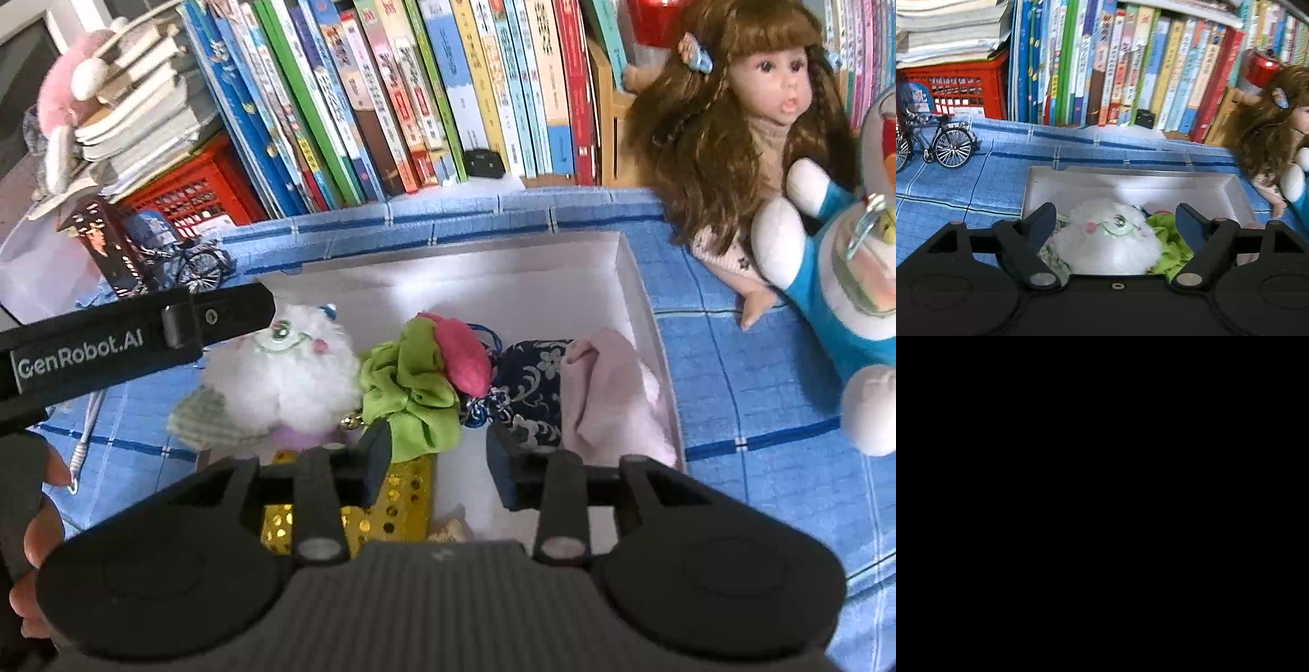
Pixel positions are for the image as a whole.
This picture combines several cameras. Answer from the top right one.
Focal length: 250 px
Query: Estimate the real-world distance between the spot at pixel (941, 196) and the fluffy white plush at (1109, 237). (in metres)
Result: approximately 0.244 metres
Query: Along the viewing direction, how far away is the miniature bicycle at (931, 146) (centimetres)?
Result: approximately 32.5 centimetres
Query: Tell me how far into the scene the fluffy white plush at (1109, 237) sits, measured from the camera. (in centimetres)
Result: approximately 19.7 centimetres
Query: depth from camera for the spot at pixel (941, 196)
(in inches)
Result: approximately 11.4 inches
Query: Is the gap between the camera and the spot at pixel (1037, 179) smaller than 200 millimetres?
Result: no
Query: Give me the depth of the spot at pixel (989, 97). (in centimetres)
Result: approximately 34.4 centimetres
